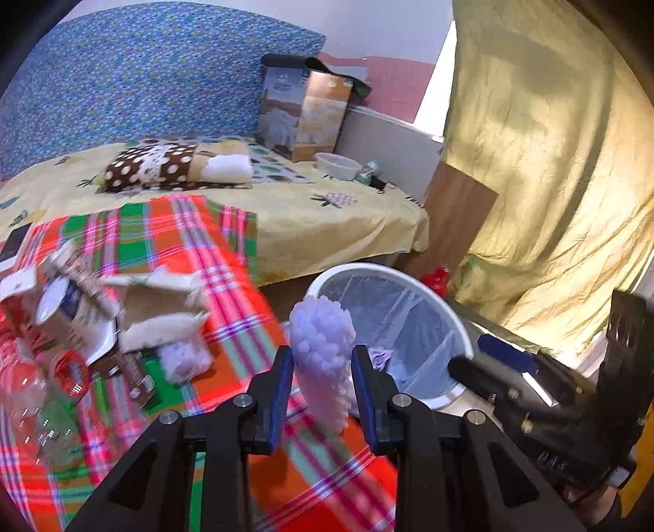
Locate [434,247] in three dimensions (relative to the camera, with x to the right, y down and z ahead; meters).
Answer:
(0.500, -0.183, 1.062)

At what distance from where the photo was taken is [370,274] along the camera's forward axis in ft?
1.31

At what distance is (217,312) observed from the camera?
0.775 ft

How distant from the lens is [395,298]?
1.363 feet

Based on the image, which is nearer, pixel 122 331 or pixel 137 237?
pixel 122 331

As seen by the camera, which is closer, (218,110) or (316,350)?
(316,350)

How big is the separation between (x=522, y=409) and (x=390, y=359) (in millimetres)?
327

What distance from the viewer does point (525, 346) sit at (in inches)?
36.47

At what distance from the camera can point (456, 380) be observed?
0.459 ft

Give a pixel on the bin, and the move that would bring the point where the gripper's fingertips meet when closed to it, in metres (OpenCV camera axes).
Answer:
[393,327], offset (0.122, 0.036, 0.304)

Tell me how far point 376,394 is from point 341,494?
12.6 cm

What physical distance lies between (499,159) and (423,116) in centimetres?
42.1

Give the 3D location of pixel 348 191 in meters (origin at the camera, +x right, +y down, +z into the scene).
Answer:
(0.093, -0.381, 0.948)

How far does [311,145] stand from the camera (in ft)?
3.78

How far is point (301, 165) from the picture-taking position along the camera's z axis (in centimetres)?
111.3

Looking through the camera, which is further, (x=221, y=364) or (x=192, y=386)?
(x=221, y=364)

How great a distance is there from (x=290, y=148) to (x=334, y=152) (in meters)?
0.33

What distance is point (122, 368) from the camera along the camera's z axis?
0.15 metres
